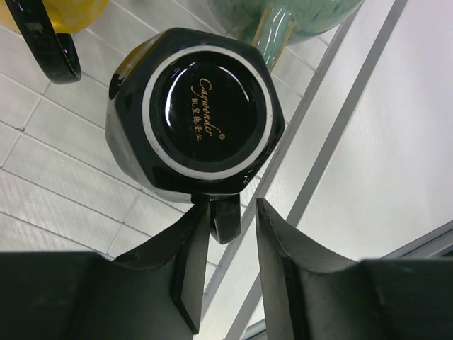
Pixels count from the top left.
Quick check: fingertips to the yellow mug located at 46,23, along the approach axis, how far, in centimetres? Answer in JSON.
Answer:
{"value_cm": 4.6}
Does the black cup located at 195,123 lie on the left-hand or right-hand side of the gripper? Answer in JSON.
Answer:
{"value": "left"}
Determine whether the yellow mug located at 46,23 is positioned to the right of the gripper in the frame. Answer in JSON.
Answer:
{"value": false}
